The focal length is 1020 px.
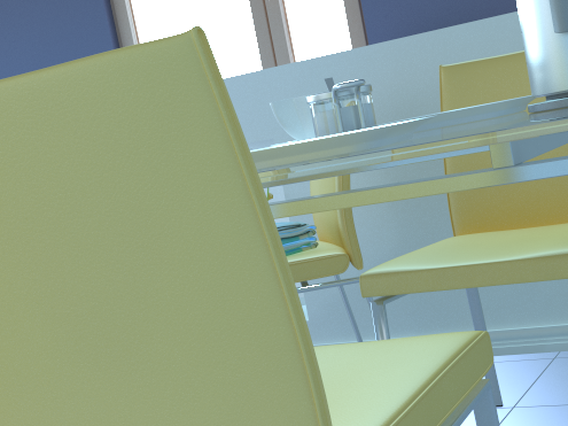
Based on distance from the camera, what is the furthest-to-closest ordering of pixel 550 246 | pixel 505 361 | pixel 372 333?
1. pixel 372 333
2. pixel 505 361
3. pixel 550 246

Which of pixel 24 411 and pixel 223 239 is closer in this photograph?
pixel 223 239

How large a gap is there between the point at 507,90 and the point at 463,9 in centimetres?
282

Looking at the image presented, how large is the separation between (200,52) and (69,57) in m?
5.22

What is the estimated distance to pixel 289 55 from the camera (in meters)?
5.12

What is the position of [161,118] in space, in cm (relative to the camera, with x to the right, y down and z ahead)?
(-8, -6, 68)

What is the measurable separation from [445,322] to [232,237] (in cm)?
189

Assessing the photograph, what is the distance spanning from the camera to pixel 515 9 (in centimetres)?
451

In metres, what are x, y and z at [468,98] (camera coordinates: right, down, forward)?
(0.35, -0.22, 1.94)

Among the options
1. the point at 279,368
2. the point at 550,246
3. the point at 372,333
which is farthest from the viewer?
the point at 372,333

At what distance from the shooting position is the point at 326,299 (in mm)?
2672

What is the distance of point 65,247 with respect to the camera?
0.75 metres

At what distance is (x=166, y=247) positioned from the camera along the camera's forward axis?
2.36 ft

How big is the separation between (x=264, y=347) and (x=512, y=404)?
4.71ft

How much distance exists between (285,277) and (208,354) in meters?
0.08

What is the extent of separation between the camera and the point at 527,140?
98cm

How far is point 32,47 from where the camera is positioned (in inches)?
229

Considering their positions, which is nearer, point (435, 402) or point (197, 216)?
point (197, 216)

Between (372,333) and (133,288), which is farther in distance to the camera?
(372,333)

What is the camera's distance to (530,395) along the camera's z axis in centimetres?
208

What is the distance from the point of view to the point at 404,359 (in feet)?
3.29

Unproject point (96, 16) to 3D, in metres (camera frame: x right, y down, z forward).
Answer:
(-1.01, -1.06, 5.58)

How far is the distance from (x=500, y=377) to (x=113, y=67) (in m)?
1.76
